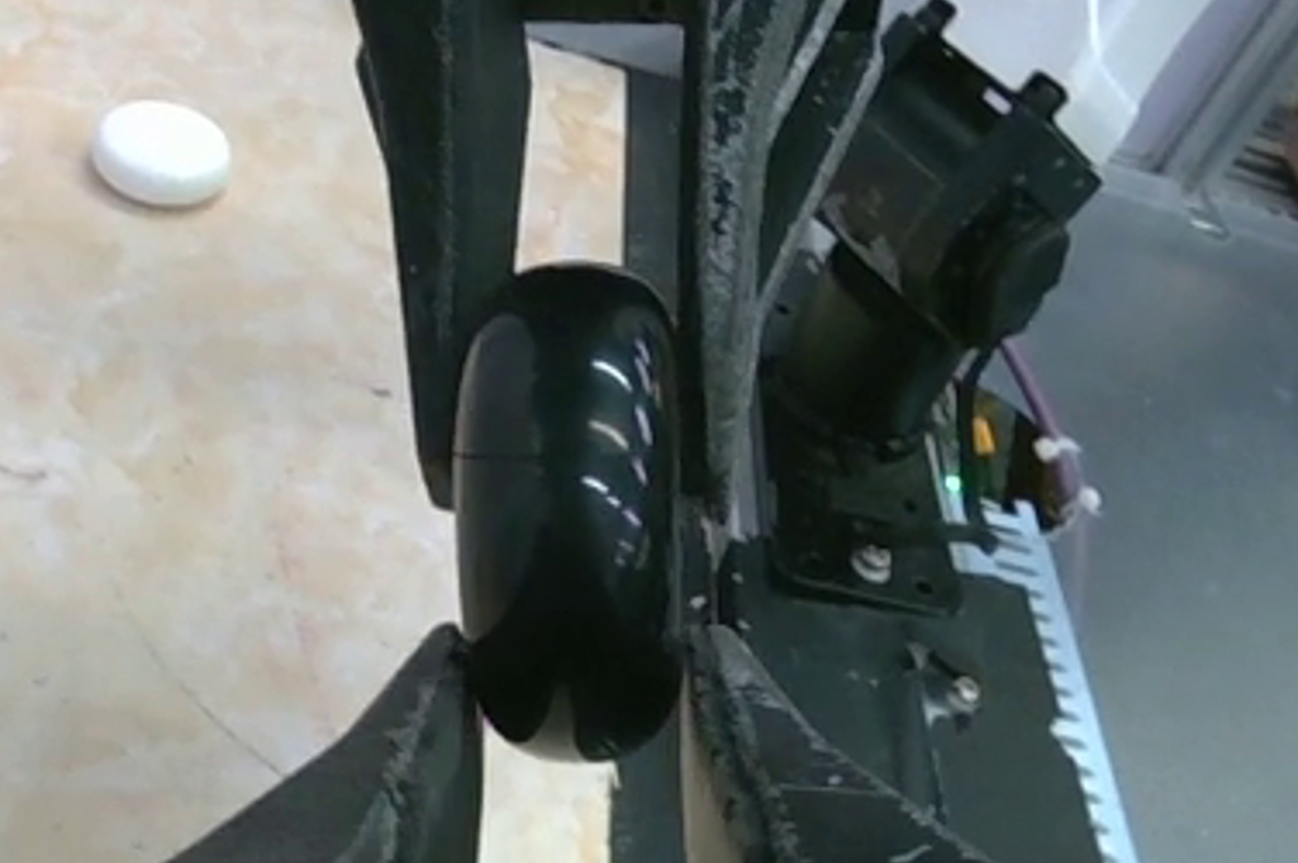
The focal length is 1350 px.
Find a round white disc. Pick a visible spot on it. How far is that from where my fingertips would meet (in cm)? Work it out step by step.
Where the fingertips would meet: pixel (585, 663), depth ≈ 14.9 cm
Round white disc: pixel (157, 150), depth ≈ 49.0 cm
Forward = object depth - fingertip depth = 49.0 - 14.9 = 34.1 cm
Right of the fingertips ≈ -15.4 cm
Down from the fingertips ≈ -14.3 cm
Distance = √(forward² + right² + down²) = √(34.1² + (-15.4)² + (-14.3)²) = 40.1 cm
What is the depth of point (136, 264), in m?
0.472
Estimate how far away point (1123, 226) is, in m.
0.727
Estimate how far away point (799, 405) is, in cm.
50.3
